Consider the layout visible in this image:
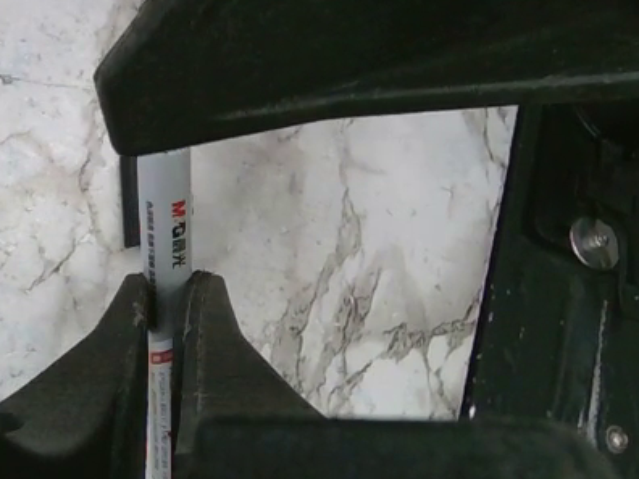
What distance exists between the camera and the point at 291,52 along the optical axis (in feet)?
0.29

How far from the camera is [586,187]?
39.8cm

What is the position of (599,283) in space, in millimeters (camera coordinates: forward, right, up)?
(387, 141, -22)

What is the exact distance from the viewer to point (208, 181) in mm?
313

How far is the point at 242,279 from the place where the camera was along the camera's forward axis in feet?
1.01

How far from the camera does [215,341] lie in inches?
4.07

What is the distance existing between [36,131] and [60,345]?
0.09m

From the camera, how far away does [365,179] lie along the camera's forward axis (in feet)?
1.15

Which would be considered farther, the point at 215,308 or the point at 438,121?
the point at 438,121

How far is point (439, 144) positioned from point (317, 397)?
15.0 centimetres

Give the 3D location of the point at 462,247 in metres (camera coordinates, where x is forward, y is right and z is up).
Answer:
(0.361, 0.068, -0.003)

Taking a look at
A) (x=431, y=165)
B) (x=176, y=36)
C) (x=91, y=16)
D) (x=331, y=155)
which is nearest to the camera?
(x=176, y=36)

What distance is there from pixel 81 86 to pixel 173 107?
238mm

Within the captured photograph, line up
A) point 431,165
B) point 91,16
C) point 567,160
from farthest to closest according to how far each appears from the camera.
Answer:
point 567,160 → point 431,165 → point 91,16

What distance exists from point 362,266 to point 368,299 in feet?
0.05

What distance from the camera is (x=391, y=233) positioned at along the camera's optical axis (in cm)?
34.7

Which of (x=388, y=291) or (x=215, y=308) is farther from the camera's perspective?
(x=388, y=291)

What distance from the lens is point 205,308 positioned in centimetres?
11.9

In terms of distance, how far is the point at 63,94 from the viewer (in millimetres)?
295

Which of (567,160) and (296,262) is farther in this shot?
(567,160)

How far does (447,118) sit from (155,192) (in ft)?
0.93

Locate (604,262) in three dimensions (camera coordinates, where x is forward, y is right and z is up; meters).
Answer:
(0.387, 0.144, -0.011)

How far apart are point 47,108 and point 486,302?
0.23m
